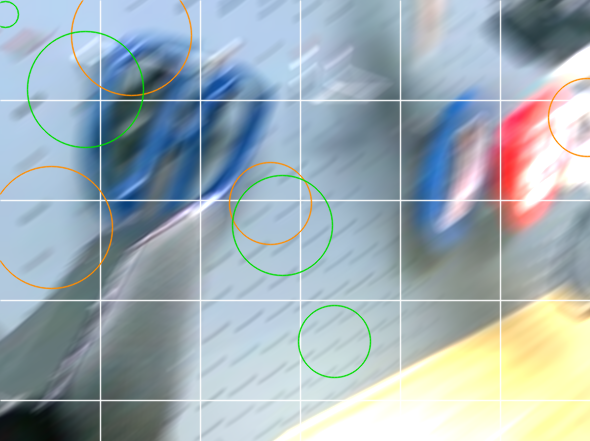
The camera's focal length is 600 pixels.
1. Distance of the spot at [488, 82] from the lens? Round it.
Roughly 44 centimetres
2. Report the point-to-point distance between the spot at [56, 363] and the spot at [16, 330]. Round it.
Roughly 1 centimetre
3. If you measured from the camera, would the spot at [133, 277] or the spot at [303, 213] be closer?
The spot at [133, 277]
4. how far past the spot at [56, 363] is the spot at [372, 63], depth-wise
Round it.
Roughly 29 centimetres
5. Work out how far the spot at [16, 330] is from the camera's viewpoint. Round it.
Roughly 7 centimetres
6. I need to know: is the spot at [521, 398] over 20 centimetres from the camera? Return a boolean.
True
